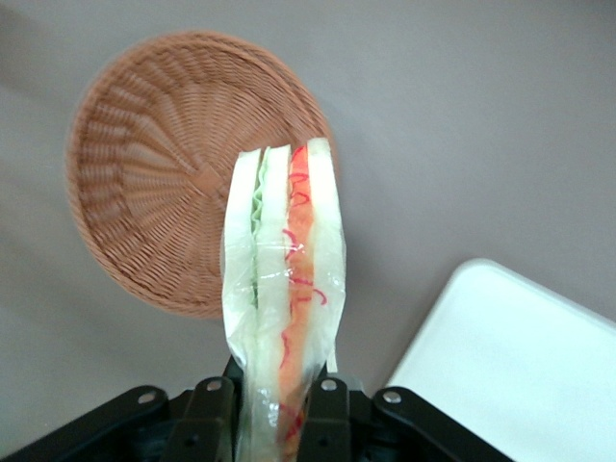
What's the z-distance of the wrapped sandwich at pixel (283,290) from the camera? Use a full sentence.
The wrapped sandwich at pixel (283,290) appears at a camera distance of 14.6 cm.
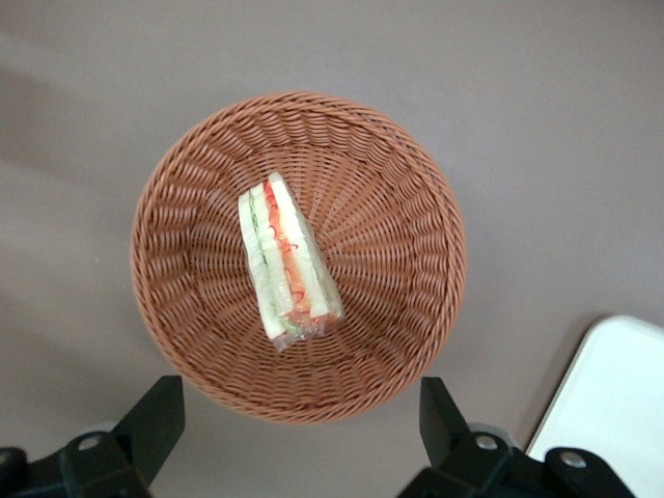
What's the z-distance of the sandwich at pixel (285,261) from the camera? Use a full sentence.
The sandwich at pixel (285,261) appears at a camera distance of 30.3 cm.
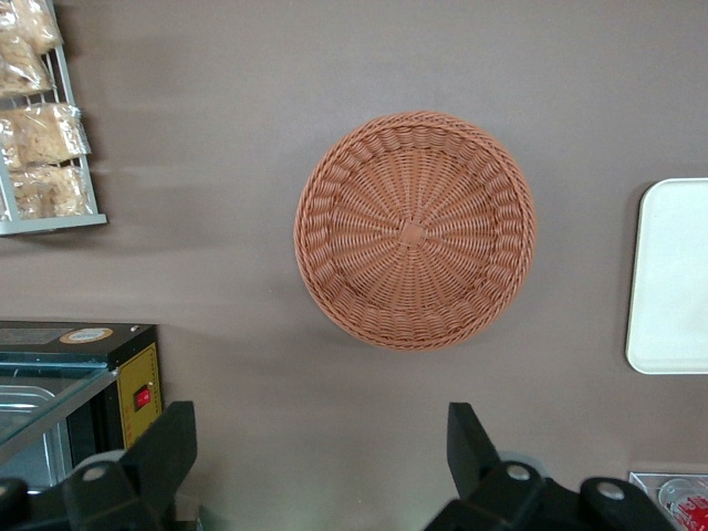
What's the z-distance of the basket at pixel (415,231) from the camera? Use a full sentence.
The basket at pixel (415,231) appears at a camera distance of 56.1 cm.
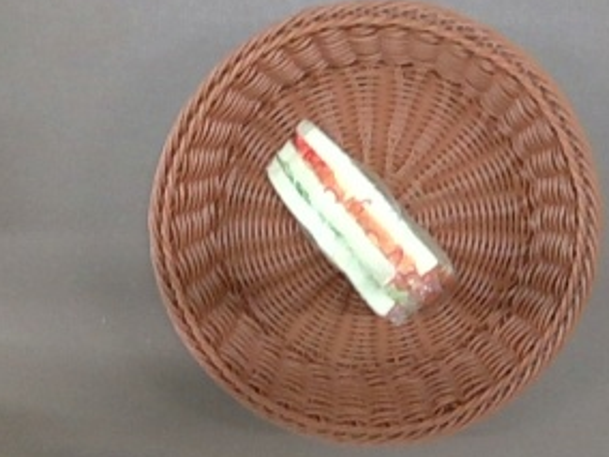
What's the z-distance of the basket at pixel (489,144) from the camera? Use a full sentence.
The basket at pixel (489,144) appears at a camera distance of 57.0 cm.
